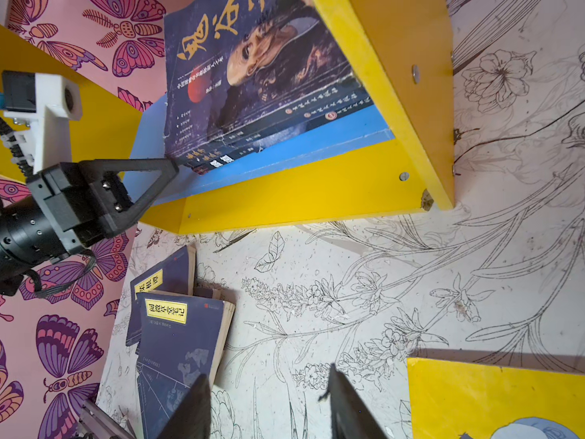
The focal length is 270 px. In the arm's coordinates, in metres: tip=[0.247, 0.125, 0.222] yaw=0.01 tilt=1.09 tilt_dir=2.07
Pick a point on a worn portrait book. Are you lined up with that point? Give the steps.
Worn portrait book: pixel (260, 75)
Where the gripper would land if lowered straight down: (424, 374)
Error right in the image ≈ -0.021 m
Error up in the image ≈ 0.190 m
Image right, in the arm's axes = (cos(yaw), sin(yaw)) = (cos(0.01), sin(0.01)) = (1.000, 0.010)
Image up, in the arm's axes = (-sin(yaw), cos(yaw)) = (-0.010, 1.000)
Move = error right × image right + error up × image up = -0.021 × (1.000, 0.010) + 0.190 × (-0.010, 1.000) = (-0.023, 0.190) m
Target = tip + move = (0.247, 0.125) + (-0.023, 0.190) = (0.224, 0.315) m
Distance to move = √((-0.023)² + 0.190²) = 0.191 m
Lined up (within 0.02 m)? 0.191 ≥ 0.02, so no
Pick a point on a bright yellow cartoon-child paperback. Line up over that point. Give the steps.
Bright yellow cartoon-child paperback: pixel (501, 423)
Where the gripper would land if lowered straight down: (424, 374)
Error right in the image ≈ 0.044 m
Error up in the image ≈ -0.028 m
Image right, in the arm's axes = (cos(yaw), sin(yaw)) = (cos(0.01), sin(0.01)) = (1.000, 0.010)
Image up, in the arm's axes = (-sin(yaw), cos(yaw)) = (-0.010, 1.000)
Move = error right × image right + error up × image up = 0.044 × (1.000, 0.010) + (-0.028) × (-0.010, 1.000) = (0.044, -0.028) m
Target = tip + move = (0.247, 0.125) + (0.044, -0.028) = (0.291, 0.097) m
Distance to move = √(0.044² + (-0.028)²) = 0.052 m
Lined up before the move (within 0.02 m)? 0.052 ≥ 0.02, so no
